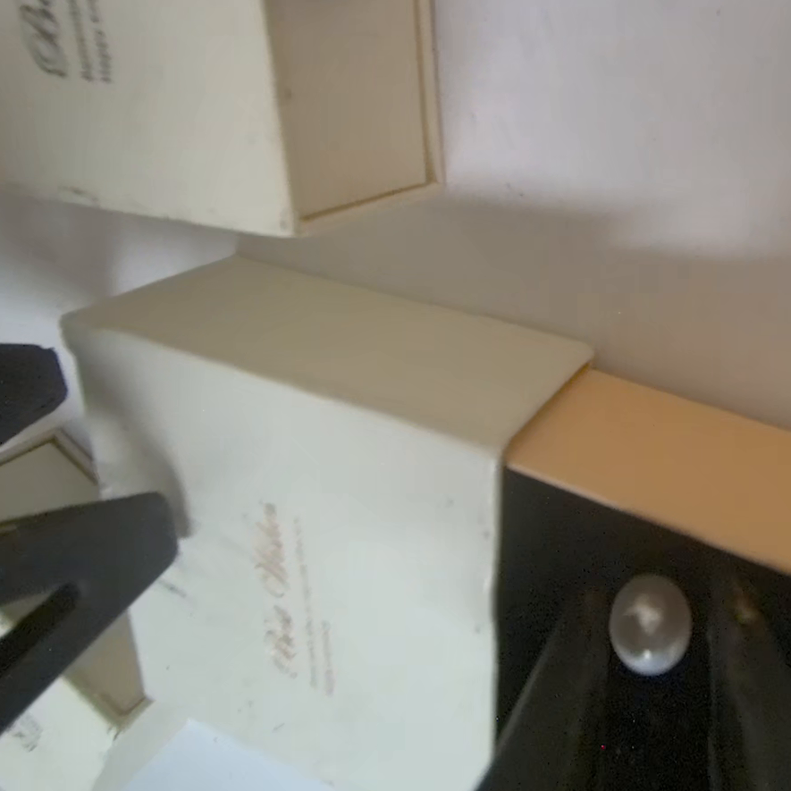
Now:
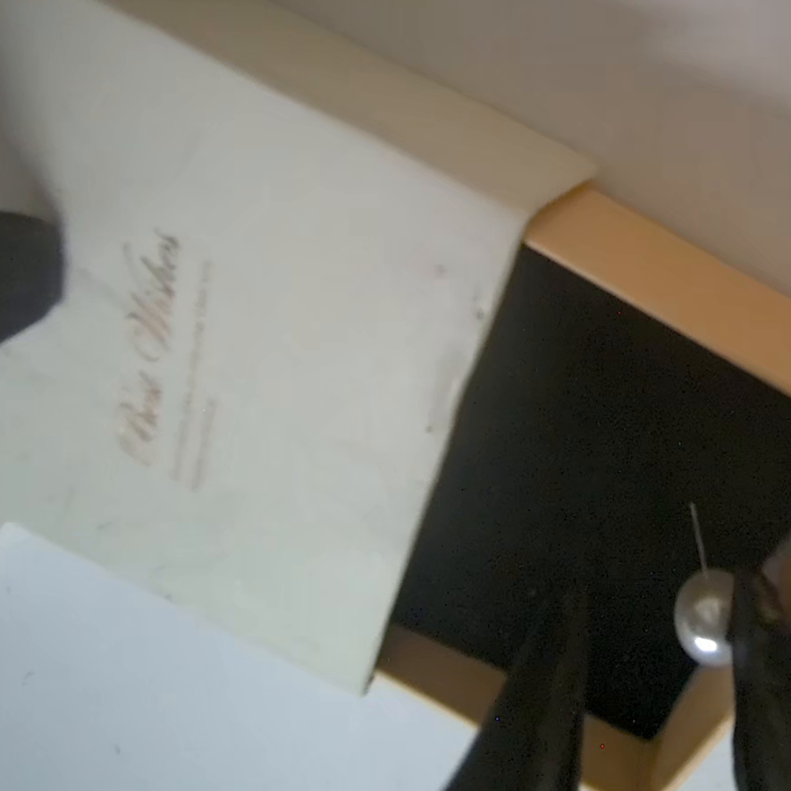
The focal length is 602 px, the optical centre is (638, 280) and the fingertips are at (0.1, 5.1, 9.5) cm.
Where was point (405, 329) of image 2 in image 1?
[437, 553]
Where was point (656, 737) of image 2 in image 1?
out of view
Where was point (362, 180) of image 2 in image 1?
[371, 446]
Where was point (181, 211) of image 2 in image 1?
[272, 485]
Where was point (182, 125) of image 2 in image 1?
[255, 424]
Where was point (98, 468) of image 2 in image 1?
[264, 683]
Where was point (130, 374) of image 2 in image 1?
[268, 608]
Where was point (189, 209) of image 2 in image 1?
[276, 483]
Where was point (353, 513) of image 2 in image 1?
[442, 704]
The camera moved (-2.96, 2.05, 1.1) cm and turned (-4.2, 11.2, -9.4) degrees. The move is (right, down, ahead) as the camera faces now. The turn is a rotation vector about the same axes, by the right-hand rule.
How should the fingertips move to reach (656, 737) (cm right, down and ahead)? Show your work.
In image 1: out of view, so can't triangulate
Depth by eye: about 12.5 cm
Right of the camera: about 0.4 cm
Down from the camera: about 8.9 cm
From the fingertips = (right, down, depth) - fingertips = (0.4, 8.9, 12.5) - (0.1, 5.1, 9.5) = (0.3, 3.8, 3.0) cm
Is that point where the fingertips would close? no
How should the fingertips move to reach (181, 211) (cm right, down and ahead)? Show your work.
In image 1: (272, 485)
Lens distortion: small, but non-square pixels can throw off triangulation
Depth by eye: about 8.5 cm
Right of the camera = (x - centre x) * depth / focal length = (181 - 638) * 8.5 / 602 = -6.5 cm
Down from the camera = (y - centre y) * depth / focal length = (211 - 280) * 8.5 / 602 = -1.0 cm
From the fingertips = (right, down, depth) - fingertips = (-6.5, -1.0, 8.5) - (0.1, 5.1, 9.5) = (-6.6, -6.1, -1.0) cm
Is that point where the fingertips would close? no
